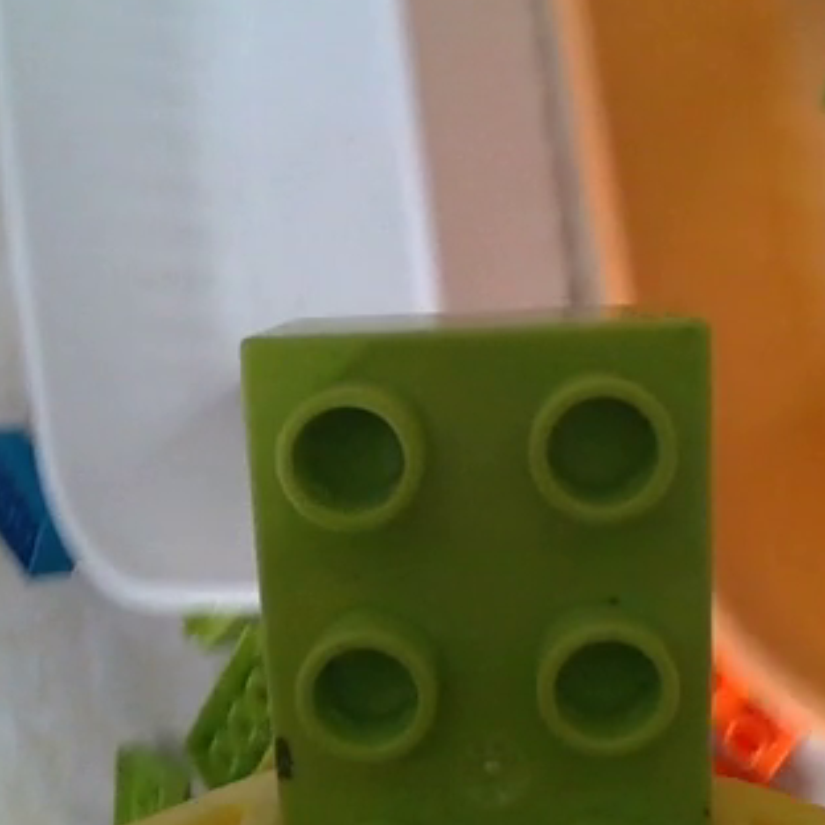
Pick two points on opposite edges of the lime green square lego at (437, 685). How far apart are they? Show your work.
Actual span: about 3.2 cm
Endpoints: (272, 686), (709, 684)
Apparent span = sqrt((709 - 272)^2 + (686 - 684)^2) = 437 px
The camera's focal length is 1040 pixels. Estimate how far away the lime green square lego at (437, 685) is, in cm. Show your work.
Depth = focal length * actual span / apparent span = 1040 * 3.2 / 437 = 7.6 cm
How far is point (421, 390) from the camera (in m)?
0.072
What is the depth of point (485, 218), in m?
0.207
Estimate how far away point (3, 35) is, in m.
0.303
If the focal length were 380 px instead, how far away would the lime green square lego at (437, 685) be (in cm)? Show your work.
Depth = focal length * actual span / apparent span = 380 * 3.2 / 437 = 2.8 cm
